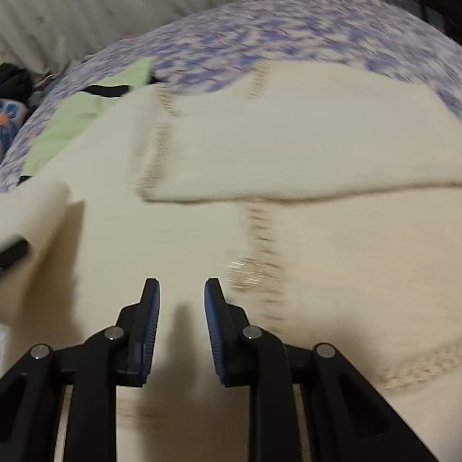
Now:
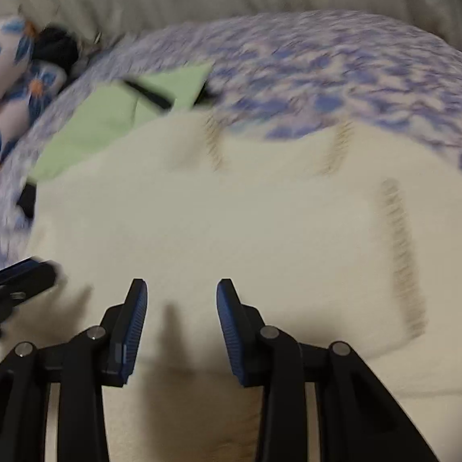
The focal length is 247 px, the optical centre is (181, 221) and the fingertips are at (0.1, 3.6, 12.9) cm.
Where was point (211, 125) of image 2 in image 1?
[164, 91]
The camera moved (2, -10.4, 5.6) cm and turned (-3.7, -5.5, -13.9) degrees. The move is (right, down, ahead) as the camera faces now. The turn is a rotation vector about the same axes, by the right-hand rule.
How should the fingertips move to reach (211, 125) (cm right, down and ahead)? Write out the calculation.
In image 1: (164, 91)
Lens distortion: too large to triangulate
Depth ~ 27.6 cm
Right of the camera ~ 3.6 cm
Down from the camera ~ -11.5 cm
Offset = (right, down, depth) - fingertips = (3.6, -11.5, 27.6) - (0.1, 3.6, 12.9) = (3.5, -15.1, 14.7) cm
Between the fingers? no
